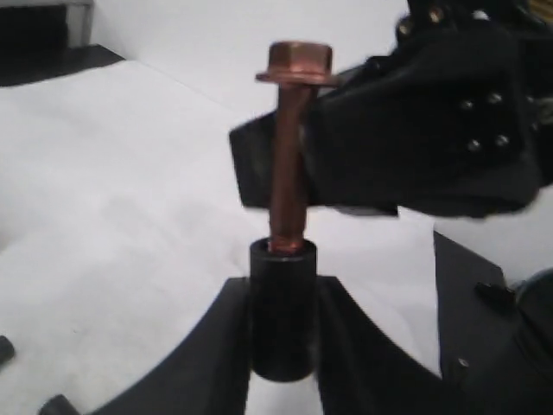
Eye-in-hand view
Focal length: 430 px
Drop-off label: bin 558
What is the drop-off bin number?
Bin 558
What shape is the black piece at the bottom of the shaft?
It is a cylinder.
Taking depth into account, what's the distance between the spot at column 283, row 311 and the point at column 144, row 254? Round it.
34 centimetres
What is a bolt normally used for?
A bolt is normally used to fasten parts together.
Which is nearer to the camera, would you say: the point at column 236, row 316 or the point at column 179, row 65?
The point at column 236, row 316
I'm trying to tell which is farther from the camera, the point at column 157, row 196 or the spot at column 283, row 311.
The point at column 157, row 196
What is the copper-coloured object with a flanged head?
It looks like a flanged bolt.
